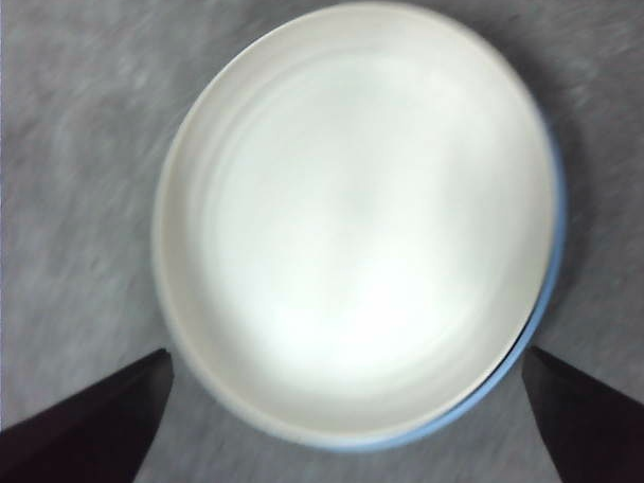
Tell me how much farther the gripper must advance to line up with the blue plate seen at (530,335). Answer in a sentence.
The remaining forward travel before the fingers are even with the blue plate seen at (530,335) is 66 millimetres.
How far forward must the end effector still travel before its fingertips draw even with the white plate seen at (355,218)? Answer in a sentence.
The approach-axis offset between the TCP and the white plate seen at (355,218) is 140 millimetres.
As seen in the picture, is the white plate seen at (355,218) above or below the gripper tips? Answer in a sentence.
In the picture, the white plate seen at (355,218) is above the gripper tips.
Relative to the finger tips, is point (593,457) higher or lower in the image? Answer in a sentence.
In the image, point (593,457) appears lower than the finger tips.
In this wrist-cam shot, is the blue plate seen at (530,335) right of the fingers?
yes
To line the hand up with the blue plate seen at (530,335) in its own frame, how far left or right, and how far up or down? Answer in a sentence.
The alignment correction needed for the blue plate seen at (530,335) in the gripper frame is 74 millimetres to the right and 32 millimetres down.
